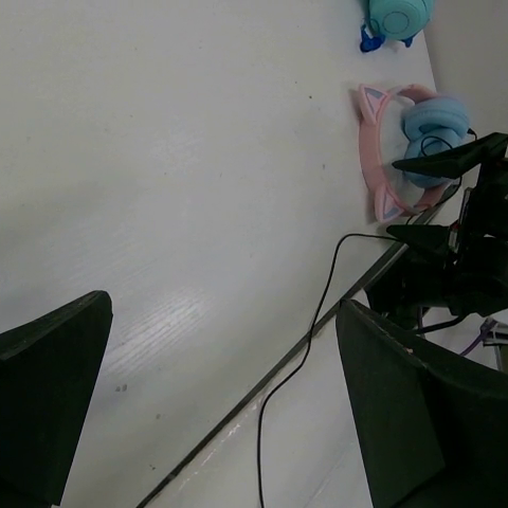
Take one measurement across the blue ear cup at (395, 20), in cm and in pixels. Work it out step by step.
Real size ≈ 7.6 cm
Endpoints: (368, 20), (429, 20)
Size in pixels = 429 − 368 = 61 px
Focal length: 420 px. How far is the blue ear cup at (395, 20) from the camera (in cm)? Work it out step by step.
Distance = focal length × real size ÷ size in pixels = 420 × 7.6 ÷ 61 = 52.3 cm
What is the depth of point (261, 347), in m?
0.40
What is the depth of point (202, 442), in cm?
34.4
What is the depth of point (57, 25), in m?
0.28
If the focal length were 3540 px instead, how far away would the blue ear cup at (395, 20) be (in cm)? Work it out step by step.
Distance = focal length × real size ÷ size in pixels = 3540 × 7.6 ÷ 61 = 441.0 cm
